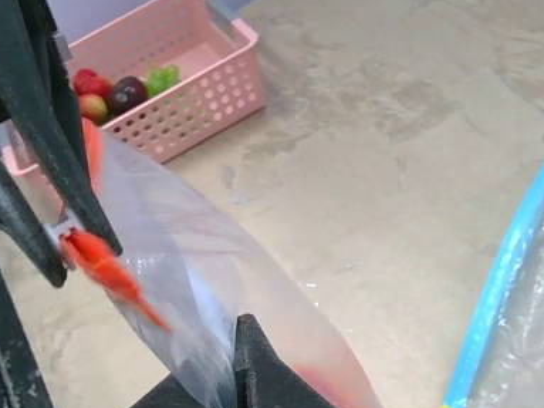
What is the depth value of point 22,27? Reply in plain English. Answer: In this image, the depth of point 22,27 is roughly 13.9 cm.
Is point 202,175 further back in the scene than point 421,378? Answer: yes
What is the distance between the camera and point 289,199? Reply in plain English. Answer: From where the picture was taken, point 289,199 is about 55.2 cm away.
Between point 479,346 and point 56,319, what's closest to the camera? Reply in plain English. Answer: In this photo, of point 479,346 and point 56,319, the one closer to the camera is point 479,346.
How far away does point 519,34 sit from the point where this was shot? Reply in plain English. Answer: The distance between the lens and point 519,34 is 63.2 cm.
